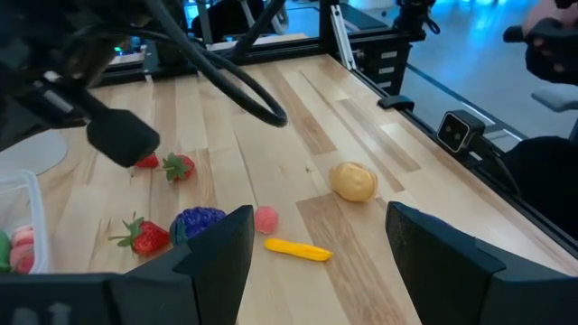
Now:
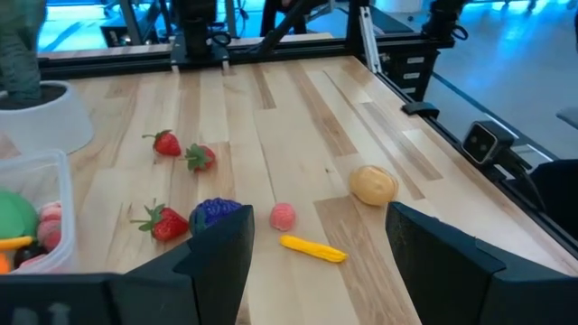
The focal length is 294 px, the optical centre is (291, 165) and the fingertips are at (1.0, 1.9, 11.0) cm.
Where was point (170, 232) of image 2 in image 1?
[151, 245]
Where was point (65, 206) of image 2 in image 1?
[38, 228]
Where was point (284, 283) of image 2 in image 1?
[270, 286]
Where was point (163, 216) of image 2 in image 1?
[142, 229]
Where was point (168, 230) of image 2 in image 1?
[149, 244]
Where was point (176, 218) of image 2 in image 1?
[156, 230]
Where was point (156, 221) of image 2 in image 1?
[136, 235]
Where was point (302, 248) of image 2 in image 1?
[287, 250]
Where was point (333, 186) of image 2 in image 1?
[314, 185]
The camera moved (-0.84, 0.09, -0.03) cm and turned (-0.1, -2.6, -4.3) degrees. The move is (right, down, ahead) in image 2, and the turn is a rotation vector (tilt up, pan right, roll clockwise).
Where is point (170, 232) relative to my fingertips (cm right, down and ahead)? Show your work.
Same point in image 1: (151, 245)
Lens distortion: small
Corrected for the turn = (151, 245) rotated by (0.1, 2.6, 4.3) degrees = (162, 233)
Parallax in x = 162 − 170 = -8 px, too small to triangulate
Depth ≈ 28.9 cm
Right of the camera ≈ -12.1 cm
Down from the camera ≈ 6.6 cm
From the fingertips = (right, down, depth) − fingertips = (-12.1, 6.6, 28.9) − (1.0, 1.9, 11.0) = (-13.1, 4.7, 17.9) cm
Is that point where the fingertips would close? no
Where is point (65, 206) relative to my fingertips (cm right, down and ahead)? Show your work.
Same point in image 1: (38, 228)
Lens distortion: small
Corrected for the turn = (38, 228) rotated by (0.1, 2.6, 4.3) degrees = (57, 207)
Parallax in x = 57 − 65 = -8 px, too small to triangulate
Depth ≈ 26.5 cm
Right of the camera ≈ -20.7 cm
Down from the camera ≈ 3.7 cm
From the fingertips = (right, down, depth) − fingertips = (-20.7, 3.7, 26.5) − (1.0, 1.9, 11.0) = (-21.7, 1.8, 15.5) cm
Is that point where the fingertips would close? no
